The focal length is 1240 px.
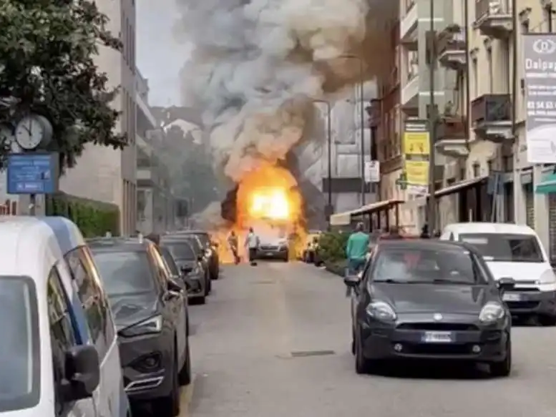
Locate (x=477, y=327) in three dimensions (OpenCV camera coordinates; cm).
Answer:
(215, 128, 1332)

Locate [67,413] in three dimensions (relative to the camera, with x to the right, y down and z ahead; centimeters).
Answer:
(-83, 81, 491)

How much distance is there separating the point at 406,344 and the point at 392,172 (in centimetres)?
5050

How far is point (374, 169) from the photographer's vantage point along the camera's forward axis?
5724 centimetres

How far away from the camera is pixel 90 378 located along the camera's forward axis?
16.4 ft

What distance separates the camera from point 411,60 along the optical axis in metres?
56.5

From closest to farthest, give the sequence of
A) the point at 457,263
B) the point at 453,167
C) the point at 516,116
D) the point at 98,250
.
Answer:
the point at 98,250, the point at 457,263, the point at 516,116, the point at 453,167

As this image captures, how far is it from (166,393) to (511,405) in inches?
135

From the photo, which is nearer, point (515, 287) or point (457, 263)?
point (457, 263)

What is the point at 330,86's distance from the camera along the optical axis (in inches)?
2411

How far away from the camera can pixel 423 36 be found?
52.3 m

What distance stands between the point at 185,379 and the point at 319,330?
7.48 m

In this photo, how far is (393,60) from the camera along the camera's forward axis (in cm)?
6114

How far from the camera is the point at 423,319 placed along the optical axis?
1332cm

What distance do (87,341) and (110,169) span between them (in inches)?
1920

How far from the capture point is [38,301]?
5.01 m

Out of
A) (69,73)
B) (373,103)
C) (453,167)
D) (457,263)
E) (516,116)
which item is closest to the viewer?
(457,263)

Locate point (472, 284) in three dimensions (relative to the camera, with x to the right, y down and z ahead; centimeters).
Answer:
(225, 88, 1435)

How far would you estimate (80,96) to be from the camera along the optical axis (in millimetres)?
20178

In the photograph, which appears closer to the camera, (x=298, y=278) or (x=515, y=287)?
(x=515, y=287)

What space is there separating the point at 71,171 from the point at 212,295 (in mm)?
22408

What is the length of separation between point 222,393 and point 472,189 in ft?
115
